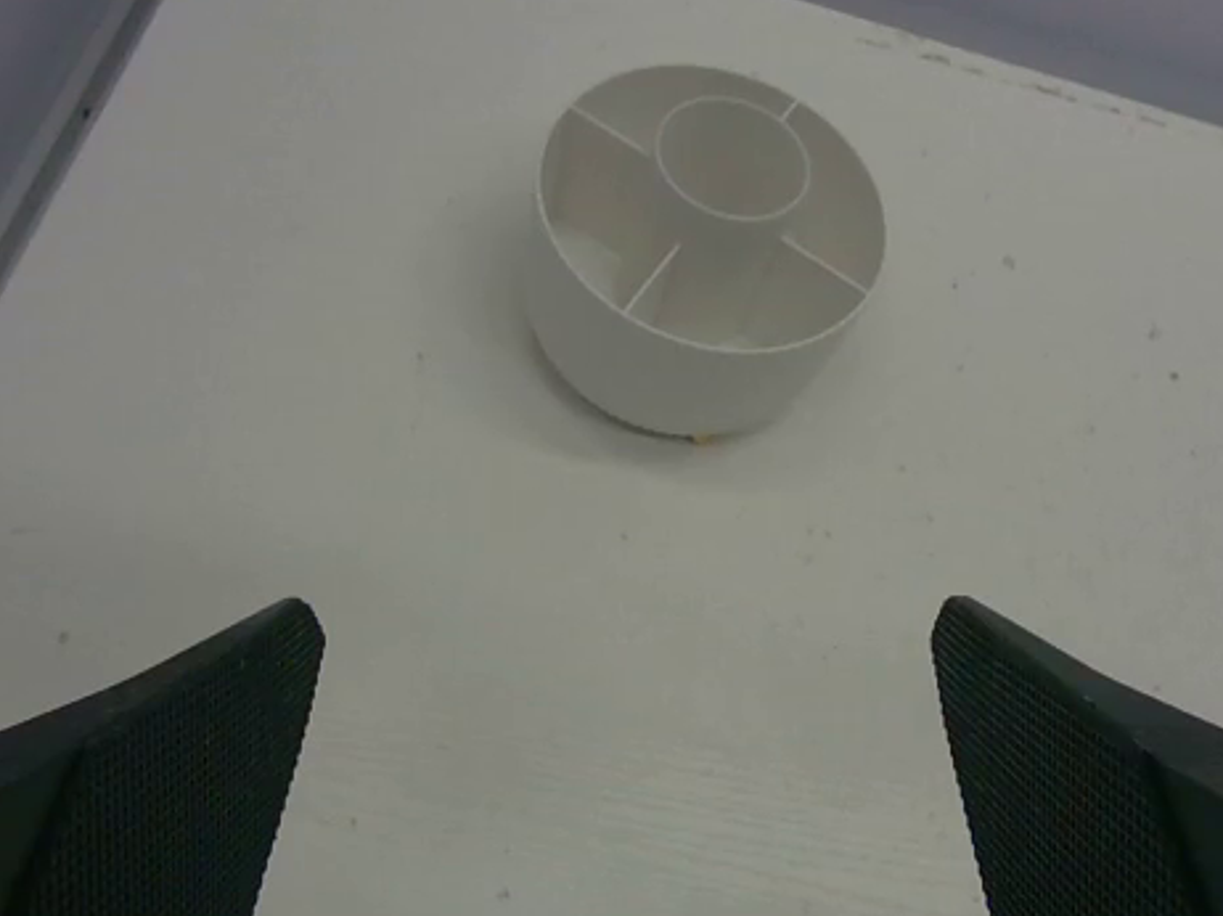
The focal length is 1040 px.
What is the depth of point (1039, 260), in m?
0.574
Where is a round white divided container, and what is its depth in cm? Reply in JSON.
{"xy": [710, 213], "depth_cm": 38.7}
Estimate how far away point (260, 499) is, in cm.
42.6
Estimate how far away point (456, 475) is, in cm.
44.9
